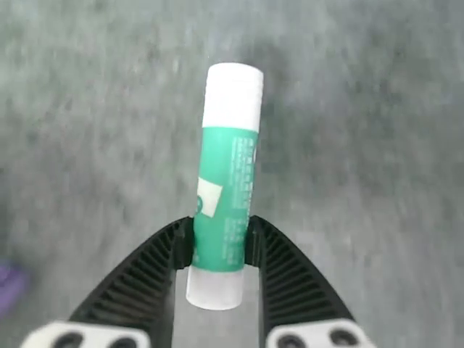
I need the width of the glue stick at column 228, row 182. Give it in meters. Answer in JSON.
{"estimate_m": 0.020}

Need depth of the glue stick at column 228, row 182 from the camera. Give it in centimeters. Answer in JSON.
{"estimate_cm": 11.8}

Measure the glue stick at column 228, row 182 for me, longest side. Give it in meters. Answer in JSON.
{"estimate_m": 0.090}

